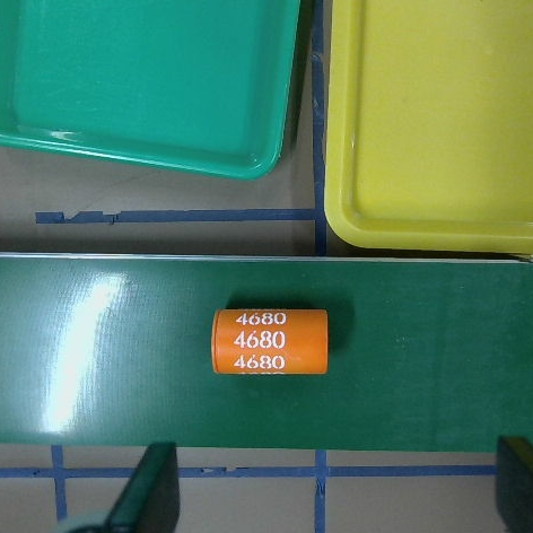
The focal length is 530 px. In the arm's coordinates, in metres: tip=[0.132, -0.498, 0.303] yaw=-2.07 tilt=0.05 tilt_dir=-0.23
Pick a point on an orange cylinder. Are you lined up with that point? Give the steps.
Orange cylinder: at (255, 341)
Where the gripper would land: (316, 325)
Error right in the image ≈ -0.043 m
Error up in the image ≈ -0.010 m
Image right, in the arm's axes = (cos(yaw), sin(yaw)) = (cos(-2.07), sin(-2.07)) = (-0.479, -0.878)
Image up, in the arm's axes = (-sin(yaw), cos(yaw)) = (0.878, -0.479)
Move = error right * image right + error up * image up = -0.043 * (-0.479, -0.878) + (-0.010) * (0.878, -0.479) = (0.012, 0.043) m
Target = tip + move = (0.132, -0.498) + (0.012, 0.043) = (0.144, -0.455) m
Distance to move = sqrt(0.012^2 + 0.043^2) = 0.045 m
Lined up (within 0.02 m)? 0.045 >= 0.02, so no
